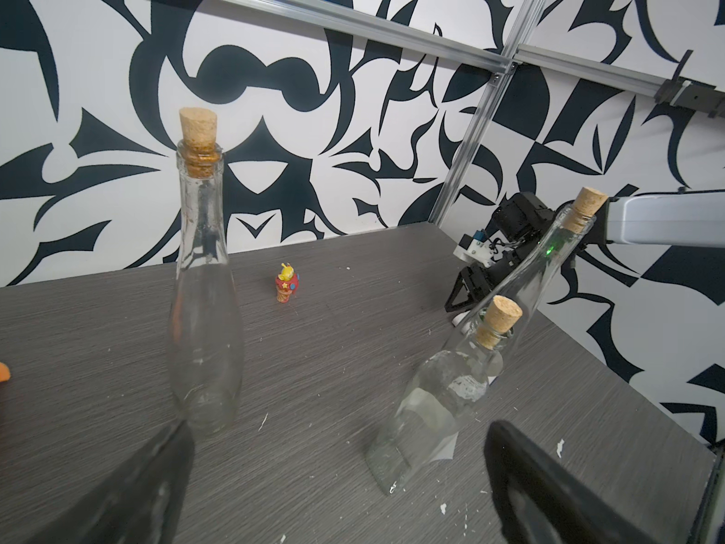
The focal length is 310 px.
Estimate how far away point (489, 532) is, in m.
0.36
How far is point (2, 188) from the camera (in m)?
0.41
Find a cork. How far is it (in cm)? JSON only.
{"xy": [504, 311], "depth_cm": 22.9}
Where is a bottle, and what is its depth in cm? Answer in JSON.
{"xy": [203, 347], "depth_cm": 27.9}
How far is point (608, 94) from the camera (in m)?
0.62
